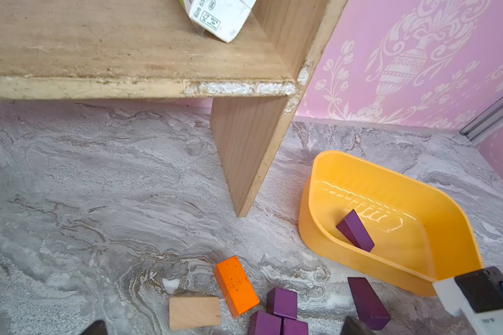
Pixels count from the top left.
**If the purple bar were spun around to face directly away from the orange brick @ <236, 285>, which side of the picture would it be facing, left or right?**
right

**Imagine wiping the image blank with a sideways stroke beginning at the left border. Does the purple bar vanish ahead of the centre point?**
no

